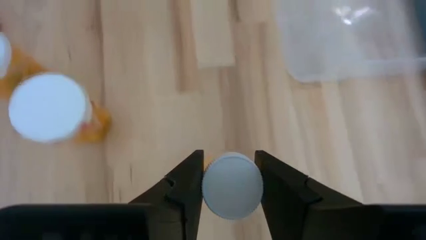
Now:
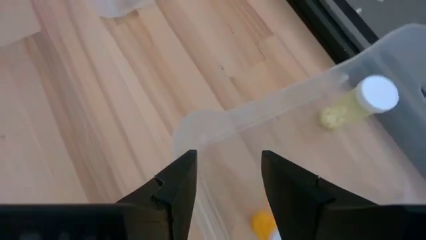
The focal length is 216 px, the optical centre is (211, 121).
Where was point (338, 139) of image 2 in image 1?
out of view
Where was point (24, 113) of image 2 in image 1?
[203, 142]
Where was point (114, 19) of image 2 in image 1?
[298, 82]
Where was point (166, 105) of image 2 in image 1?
hidden
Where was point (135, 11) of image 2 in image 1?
[319, 82]
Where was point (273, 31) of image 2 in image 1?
out of view
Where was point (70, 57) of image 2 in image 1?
[254, 103]
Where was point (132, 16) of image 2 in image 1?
[314, 86]
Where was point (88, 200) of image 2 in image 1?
out of view
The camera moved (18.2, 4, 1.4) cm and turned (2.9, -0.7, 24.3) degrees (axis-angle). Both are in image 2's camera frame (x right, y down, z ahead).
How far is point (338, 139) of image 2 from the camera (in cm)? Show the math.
Same point in image 1: out of view, so can't triangulate
Depth ≈ 20.7 cm
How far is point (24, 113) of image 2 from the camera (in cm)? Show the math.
Same point in image 1: (203, 142)
Lens distortion: small
With the camera's turn undone = (203, 142) rotated by (-2.9, 0.7, -24.3) degrees = (217, 154)
Shift in x = 217 - 24 = 193 px
Pixels from centre = 217 - 211 = 6 px
Depth = (focal length · move right - pixels from centre · move ahead) / shift = (216 · 18.2 - 6 · 1.4) / 193 = (3931.2 - 8.4) / 193 = 3922.8 / 193 = 20.3 cm
